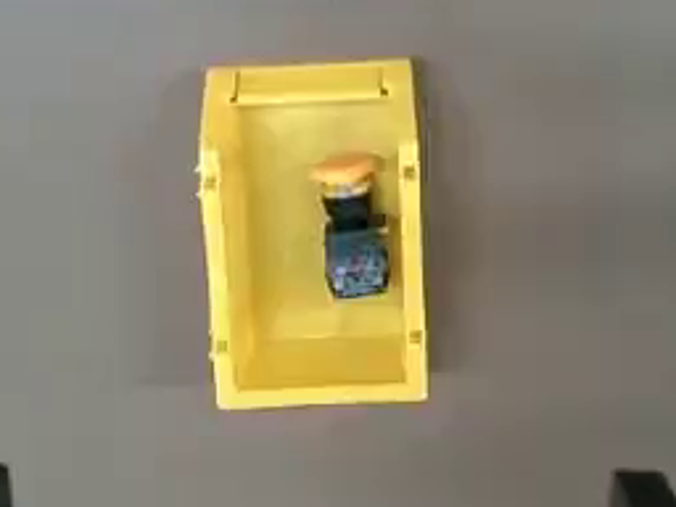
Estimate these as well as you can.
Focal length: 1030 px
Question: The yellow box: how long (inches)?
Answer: 7.3

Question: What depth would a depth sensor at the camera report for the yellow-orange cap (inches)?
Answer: 23.1

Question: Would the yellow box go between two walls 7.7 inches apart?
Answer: Yes.

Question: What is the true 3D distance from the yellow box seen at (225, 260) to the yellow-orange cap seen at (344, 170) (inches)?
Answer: 3.5

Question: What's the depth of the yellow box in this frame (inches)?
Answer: 21.5

